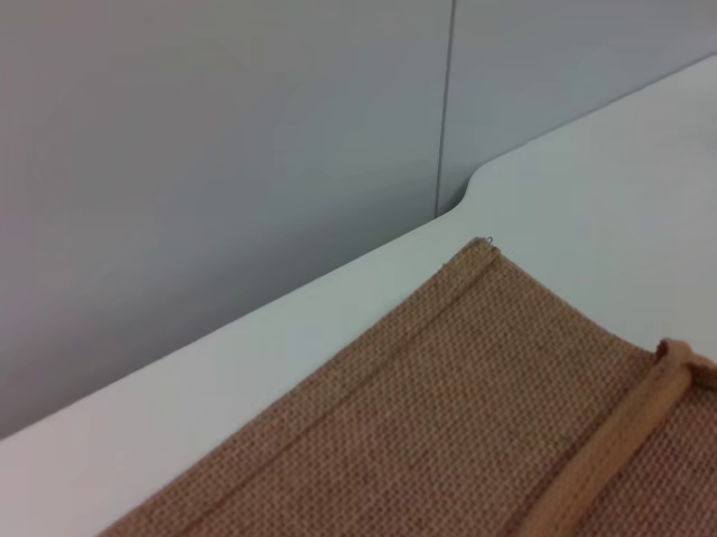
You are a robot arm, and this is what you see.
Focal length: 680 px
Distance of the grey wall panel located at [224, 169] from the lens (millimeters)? 306 millimetres
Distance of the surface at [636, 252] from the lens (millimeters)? 351 millimetres
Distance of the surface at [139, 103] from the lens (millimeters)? 264 millimetres
